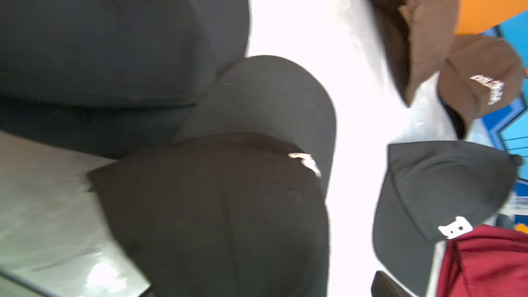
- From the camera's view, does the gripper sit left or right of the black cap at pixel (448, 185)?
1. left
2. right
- 1
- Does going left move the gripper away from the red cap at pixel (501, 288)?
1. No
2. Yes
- 2
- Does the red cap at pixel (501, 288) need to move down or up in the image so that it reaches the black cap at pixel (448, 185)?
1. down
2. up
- 2
